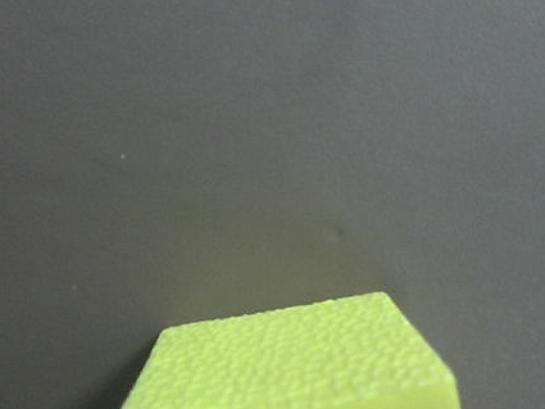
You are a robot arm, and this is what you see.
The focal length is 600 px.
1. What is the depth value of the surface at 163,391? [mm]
Around 117 mm.
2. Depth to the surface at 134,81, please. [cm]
Approximately 15.4 cm.
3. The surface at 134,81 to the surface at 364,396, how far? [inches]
Roughly 3.8 in.
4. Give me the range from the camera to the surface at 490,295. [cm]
Around 16.1 cm.
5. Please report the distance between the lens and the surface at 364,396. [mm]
Around 102 mm.
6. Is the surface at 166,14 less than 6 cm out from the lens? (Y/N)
N
